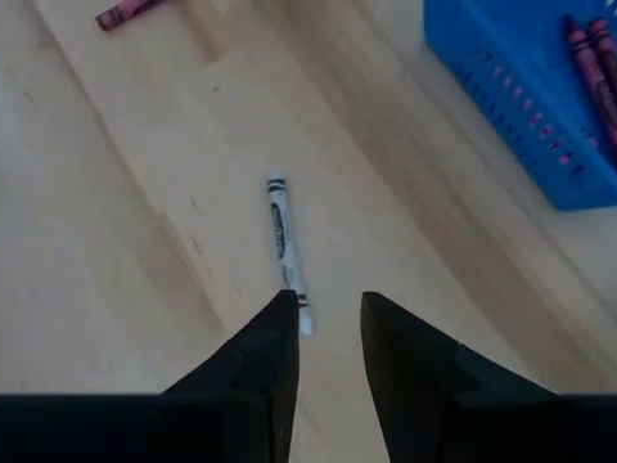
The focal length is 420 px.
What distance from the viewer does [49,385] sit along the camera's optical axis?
20.5cm

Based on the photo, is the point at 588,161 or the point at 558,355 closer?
the point at 588,161

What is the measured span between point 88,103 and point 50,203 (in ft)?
0.209

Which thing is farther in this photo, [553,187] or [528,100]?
[553,187]

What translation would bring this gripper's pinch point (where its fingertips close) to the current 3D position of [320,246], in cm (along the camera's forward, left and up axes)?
(10.8, 0.0, 1.2)

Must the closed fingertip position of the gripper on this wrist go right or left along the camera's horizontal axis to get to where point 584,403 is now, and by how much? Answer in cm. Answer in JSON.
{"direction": "right", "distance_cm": 1.7}

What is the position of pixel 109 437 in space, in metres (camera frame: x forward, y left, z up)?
(0.035, 0.017, -0.018)

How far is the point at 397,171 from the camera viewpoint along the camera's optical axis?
225mm

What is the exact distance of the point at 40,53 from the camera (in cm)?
25.4

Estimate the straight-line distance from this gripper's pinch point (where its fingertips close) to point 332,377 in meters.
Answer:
0.105

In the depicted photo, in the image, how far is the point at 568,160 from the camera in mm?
177

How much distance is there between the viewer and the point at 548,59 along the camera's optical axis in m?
0.234

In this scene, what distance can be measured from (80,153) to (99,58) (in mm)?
63

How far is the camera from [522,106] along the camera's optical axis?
0.612 ft

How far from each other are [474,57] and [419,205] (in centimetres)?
7.4

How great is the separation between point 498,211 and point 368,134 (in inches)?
3.08

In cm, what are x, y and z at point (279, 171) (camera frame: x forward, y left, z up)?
(22.8, 1.6, 3.2)

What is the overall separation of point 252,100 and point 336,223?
86 millimetres

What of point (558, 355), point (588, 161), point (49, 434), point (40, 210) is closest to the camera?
point (49, 434)

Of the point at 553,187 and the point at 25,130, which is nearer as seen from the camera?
the point at 553,187

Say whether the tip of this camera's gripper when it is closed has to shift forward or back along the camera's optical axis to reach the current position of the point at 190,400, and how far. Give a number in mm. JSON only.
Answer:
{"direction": "back", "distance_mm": 74}

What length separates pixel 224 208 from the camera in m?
0.224

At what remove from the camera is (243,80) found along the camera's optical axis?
243 millimetres

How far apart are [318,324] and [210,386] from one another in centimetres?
15.1

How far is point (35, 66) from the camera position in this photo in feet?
0.825

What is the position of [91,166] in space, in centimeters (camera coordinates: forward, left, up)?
(23.3, 12.3, 3.7)

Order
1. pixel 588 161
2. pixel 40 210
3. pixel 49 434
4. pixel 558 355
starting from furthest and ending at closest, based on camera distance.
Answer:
pixel 40 210 → pixel 558 355 → pixel 588 161 → pixel 49 434
